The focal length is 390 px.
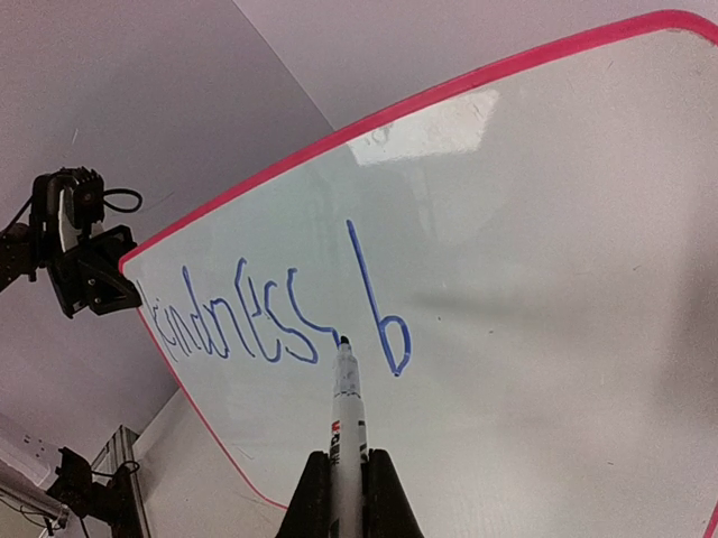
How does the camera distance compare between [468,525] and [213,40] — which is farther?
[213,40]

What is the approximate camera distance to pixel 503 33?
0.34 metres

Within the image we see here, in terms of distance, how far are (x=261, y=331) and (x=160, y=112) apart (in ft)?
1.82

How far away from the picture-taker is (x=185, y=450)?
0.55 meters

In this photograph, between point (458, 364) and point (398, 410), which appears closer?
point (458, 364)

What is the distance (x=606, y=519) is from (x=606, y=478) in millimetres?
42

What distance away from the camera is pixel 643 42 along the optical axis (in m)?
0.08

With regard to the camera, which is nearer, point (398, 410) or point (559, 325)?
point (559, 325)

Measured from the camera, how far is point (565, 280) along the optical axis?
0.12 meters

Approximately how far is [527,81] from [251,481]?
16.28 inches

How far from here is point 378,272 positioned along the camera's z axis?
0.540 feet

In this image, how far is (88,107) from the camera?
1.676 ft

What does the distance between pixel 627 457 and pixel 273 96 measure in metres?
0.76

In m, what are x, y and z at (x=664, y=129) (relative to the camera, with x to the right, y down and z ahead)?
(0.096, -0.043, 0.086)

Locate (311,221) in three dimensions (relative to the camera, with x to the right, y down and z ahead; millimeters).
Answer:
(-17, -22, 170)

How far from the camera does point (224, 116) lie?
0.66 m

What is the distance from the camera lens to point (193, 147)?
638mm

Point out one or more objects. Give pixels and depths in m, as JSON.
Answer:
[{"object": "marker", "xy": [348, 410], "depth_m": 0.106}]
